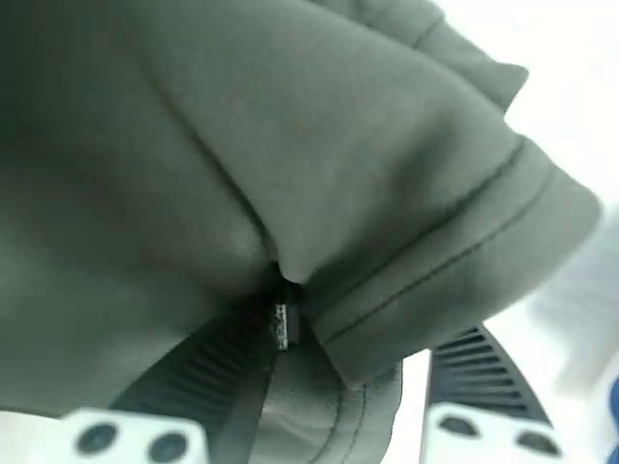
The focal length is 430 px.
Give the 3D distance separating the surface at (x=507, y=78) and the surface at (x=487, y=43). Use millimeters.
Just about 8mm.

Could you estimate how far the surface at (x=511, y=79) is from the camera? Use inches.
3.4in from the camera.

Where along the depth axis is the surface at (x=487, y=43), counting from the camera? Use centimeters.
It's about 8.3cm away.

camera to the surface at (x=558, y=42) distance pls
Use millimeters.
I'd say 82mm.

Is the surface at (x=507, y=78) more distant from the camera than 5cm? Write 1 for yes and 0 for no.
1

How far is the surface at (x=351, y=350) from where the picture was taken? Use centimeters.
Looks like 10.5cm.

